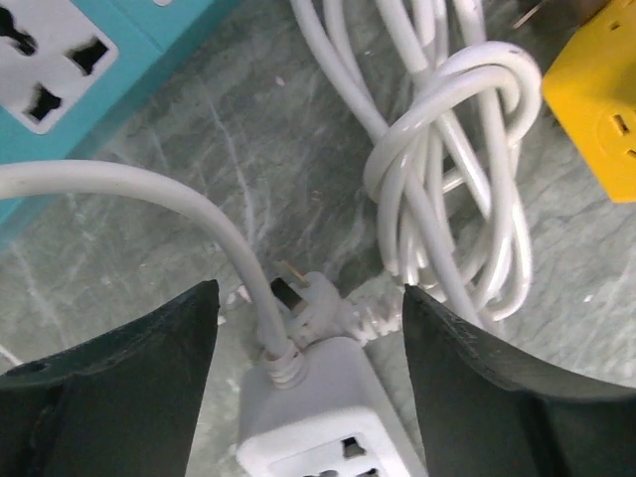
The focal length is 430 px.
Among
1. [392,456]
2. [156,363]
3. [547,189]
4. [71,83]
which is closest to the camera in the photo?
[156,363]

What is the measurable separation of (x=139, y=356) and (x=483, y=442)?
0.218 ft

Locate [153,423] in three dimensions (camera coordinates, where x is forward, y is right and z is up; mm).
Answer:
(94, -36, -41)

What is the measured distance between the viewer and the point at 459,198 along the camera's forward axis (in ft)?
0.602

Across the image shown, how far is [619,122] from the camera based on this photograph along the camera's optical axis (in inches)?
5.07

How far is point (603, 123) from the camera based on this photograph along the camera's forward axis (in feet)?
0.439

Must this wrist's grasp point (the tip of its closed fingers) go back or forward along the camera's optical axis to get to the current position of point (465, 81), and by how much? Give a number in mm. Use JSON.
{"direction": "back", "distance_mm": 21}

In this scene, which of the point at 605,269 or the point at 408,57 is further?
the point at 605,269

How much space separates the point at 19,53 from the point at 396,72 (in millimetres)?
121

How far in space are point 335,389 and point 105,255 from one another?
0.324 ft

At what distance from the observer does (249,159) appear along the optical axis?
0.163m

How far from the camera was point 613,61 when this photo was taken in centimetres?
12.1

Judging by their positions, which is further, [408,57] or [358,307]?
[358,307]

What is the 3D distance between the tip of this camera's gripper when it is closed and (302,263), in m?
0.031

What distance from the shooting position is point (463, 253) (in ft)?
0.628

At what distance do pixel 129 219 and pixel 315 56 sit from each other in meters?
0.092

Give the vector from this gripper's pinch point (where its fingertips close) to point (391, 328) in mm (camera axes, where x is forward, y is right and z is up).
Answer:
(14, 31, -16)

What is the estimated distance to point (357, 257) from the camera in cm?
18.2

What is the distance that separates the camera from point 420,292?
5.20 inches

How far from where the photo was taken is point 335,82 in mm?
150

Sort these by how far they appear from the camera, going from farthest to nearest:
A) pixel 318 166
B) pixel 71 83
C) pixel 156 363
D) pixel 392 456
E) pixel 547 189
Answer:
pixel 547 189
pixel 318 166
pixel 392 456
pixel 71 83
pixel 156 363

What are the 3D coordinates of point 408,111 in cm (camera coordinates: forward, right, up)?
(13.0, 2.8, 3.9)

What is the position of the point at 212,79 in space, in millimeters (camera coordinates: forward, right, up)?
(154, -38, 56)

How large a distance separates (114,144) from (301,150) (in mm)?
67

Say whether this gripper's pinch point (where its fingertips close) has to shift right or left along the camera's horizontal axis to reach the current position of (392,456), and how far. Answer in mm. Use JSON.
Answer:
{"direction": "right", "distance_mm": 28}

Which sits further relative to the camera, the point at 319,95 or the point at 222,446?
the point at 222,446

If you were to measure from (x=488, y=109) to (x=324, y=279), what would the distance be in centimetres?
8.4
